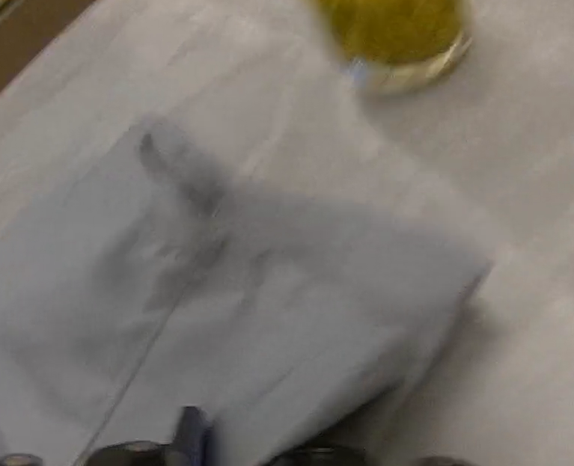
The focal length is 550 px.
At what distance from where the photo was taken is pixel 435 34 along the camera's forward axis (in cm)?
22.5

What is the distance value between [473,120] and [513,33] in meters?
0.07

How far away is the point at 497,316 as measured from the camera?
0.524ft

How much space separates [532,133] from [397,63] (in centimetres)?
6.6

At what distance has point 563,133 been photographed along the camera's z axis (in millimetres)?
197

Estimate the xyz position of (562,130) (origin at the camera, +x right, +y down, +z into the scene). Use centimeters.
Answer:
(10.6, -4.2, 19.7)

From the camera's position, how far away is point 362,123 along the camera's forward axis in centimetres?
24.7

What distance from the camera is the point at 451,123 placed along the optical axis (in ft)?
0.73

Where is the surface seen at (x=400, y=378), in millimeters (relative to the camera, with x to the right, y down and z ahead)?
(28, 35, 133)

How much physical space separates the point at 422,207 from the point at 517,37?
0.11m

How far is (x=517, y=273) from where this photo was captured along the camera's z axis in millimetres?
171

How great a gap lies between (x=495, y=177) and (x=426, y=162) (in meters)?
0.03

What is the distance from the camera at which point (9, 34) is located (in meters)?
1.33

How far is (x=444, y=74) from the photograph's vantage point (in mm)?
241

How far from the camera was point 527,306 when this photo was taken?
0.535ft

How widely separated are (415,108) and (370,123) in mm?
21

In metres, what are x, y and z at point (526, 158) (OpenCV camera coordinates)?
(0.090, -0.029, 0.197)

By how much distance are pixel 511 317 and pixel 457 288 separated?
0.104 feet
